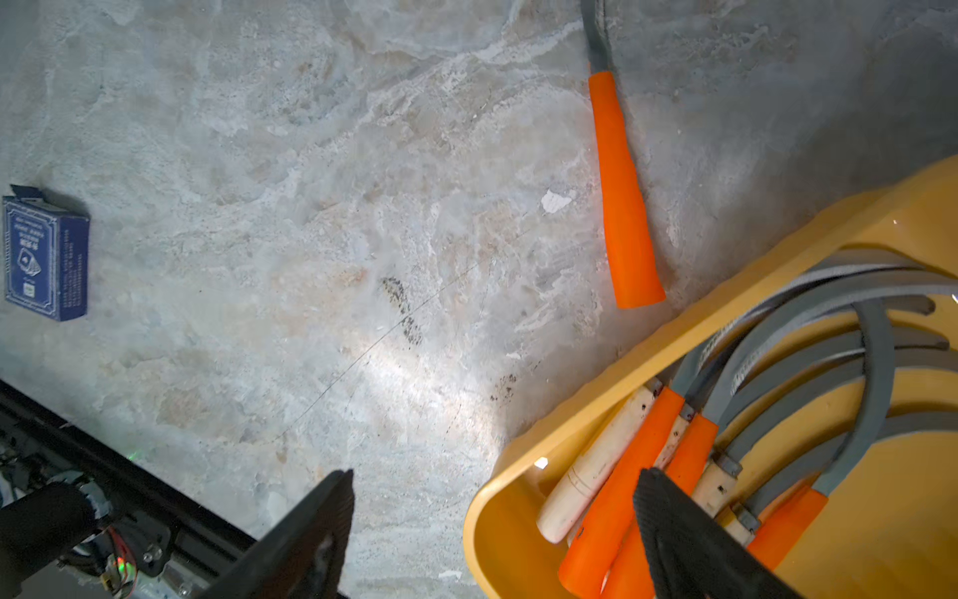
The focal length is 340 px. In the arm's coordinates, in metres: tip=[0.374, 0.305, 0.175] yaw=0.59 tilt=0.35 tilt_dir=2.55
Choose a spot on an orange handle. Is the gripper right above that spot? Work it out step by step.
Orange handle: at (630, 250)
Going straight down, the gripper lands at: (519, 333)
Error right in the image ≈ 0.074 m
Error up in the image ≈ 0.060 m
Image right, in the arm's axes = (cos(yaw), sin(yaw)) = (cos(0.59), sin(0.59)) = (0.831, 0.556)
Image up, in the arm's axes = (-sin(yaw), cos(yaw)) = (-0.556, 0.831)
Move = error right × image right + error up × image up = 0.074 × (0.831, 0.556) + 0.060 × (-0.556, 0.831) = (0.028, 0.091) m
Goal = tip + move = (0.374, 0.305) + (0.028, 0.091) = (0.402, 0.396) m
Length of the move = √(0.028² + 0.091²) = 0.095 m
Lined up (within 0.02 m)? 0.095 ≥ 0.02, so no
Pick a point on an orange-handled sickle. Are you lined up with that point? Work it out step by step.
Orange-handled sickle: at (780, 533)
Going straight down, the gripper lands at: (519, 333)
Error right in the image ≈ 0.190 m
Error up in the image ≈ -0.128 m
Image right, in the arm's axes = (cos(yaw), sin(yaw)) = (cos(0.59), sin(0.59)) = (0.831, 0.556)
Image up, in the arm's axes = (-sin(yaw), cos(yaw)) = (-0.556, 0.831)
Move = error right × image right + error up × image up = 0.190 × (0.831, 0.556) + (-0.128) × (-0.556, 0.831) = (0.229, -0.001) m
Goal = tip + move = (0.374, 0.305) + (0.229, -0.001) = (0.603, 0.304) m
Length of the move = √(0.229² + (-0.001)²) = 0.229 m
Lined up (within 0.02 m)? 0.229 ≥ 0.02, so no
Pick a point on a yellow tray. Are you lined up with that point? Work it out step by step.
Yellow tray: at (879, 545)
Going straight down, the gripper lands at: (519, 333)
Error right in the image ≈ 0.260 m
Error up in the image ≈ -0.135 m
Image right, in the arm's axes = (cos(yaw), sin(yaw)) = (cos(0.59), sin(0.59)) = (0.831, 0.556)
Image up, in the arm's axes = (-sin(yaw), cos(yaw)) = (-0.556, 0.831)
Move = error right × image right + error up × image up = 0.260 × (0.831, 0.556) + (-0.135) × (-0.556, 0.831) = (0.291, 0.032) m
Goal = tip + move = (0.374, 0.305) + (0.291, 0.032) = (0.665, 0.337) m
Length of the move = √(0.291² + 0.032²) = 0.293 m
Lined up (within 0.02 m)? 0.293 ≥ 0.02, so no
